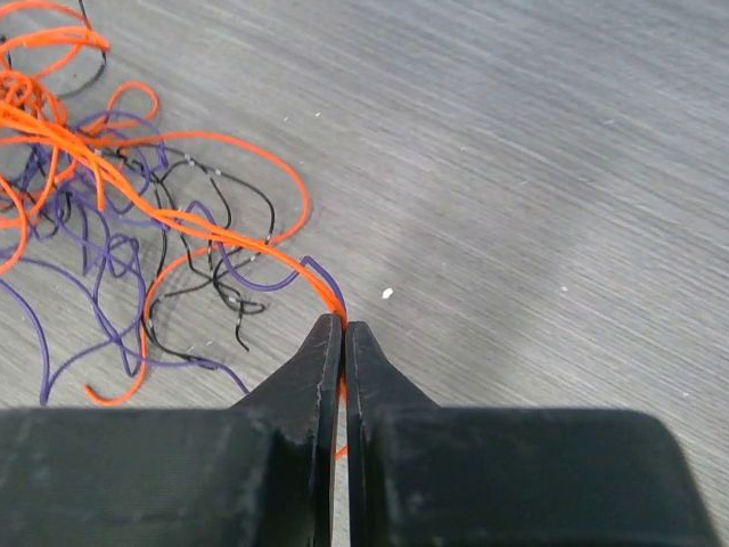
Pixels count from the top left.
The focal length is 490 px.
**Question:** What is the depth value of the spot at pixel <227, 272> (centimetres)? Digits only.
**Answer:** 24.5

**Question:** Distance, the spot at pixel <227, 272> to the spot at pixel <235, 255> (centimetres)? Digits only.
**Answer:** 0.9

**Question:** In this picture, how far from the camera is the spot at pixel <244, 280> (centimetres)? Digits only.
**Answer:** 24.4

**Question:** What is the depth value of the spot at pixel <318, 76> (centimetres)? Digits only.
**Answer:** 24.9

